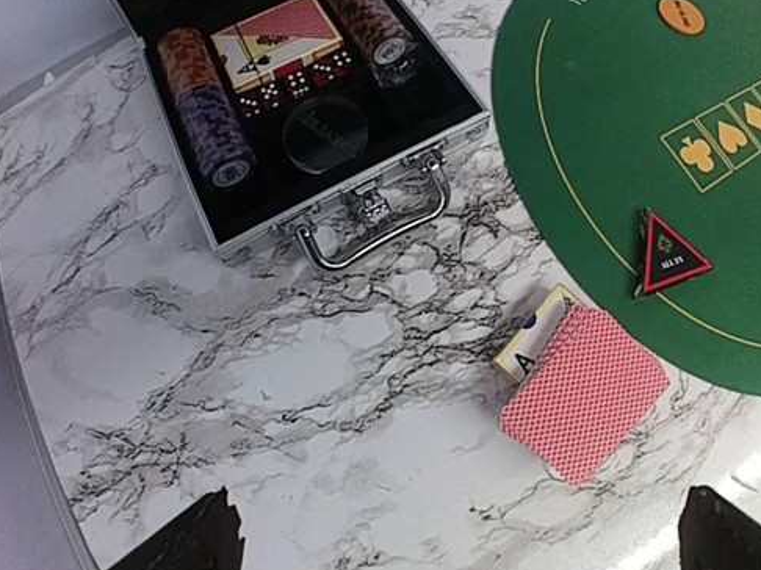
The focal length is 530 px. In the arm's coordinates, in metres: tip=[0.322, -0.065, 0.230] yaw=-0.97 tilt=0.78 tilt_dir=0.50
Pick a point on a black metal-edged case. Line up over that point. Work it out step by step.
Black metal-edged case: pixel (367, 232)
Spot straight below the gripper: (424, 467)
Offset right in the picture ≈ -0.039 m
Offset up in the picture ≈ 0.152 m
Picture right, in the arm's axes = (cos(yaw), sin(yaw)) = (cos(-0.97), sin(-0.97)) = (0.565, -0.825)
Picture up, in the arm's axes = (-sin(yaw), cos(yaw)) = (0.825, 0.565)
Move = offset right · picture right + offset up · picture up = -0.039 · (0.565, -0.825) + 0.152 · (0.825, 0.565) = (0.103, 0.118) m
Goal = tip + move = (0.322, -0.065) + (0.103, 0.118) = (0.425, 0.053) m
Distance to move = √(0.103² + 0.118²) = 0.157 m
Already lined up (within 0.02 m)? 0.157 ≥ 0.02, so no
